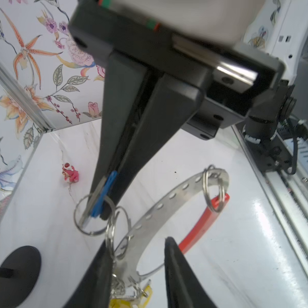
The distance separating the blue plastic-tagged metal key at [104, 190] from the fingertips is 4 centimetres.
